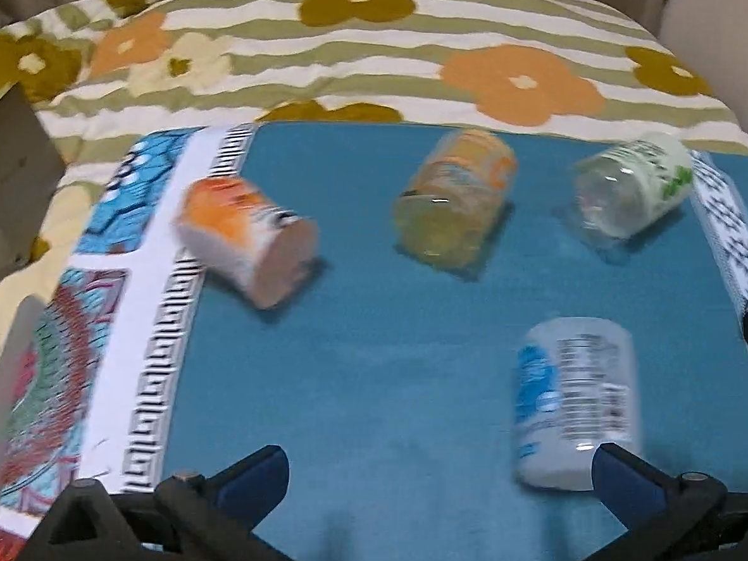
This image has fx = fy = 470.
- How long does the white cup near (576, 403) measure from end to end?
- close to 0.086 m
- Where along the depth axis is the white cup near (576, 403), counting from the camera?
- About 0.205 m from the camera.
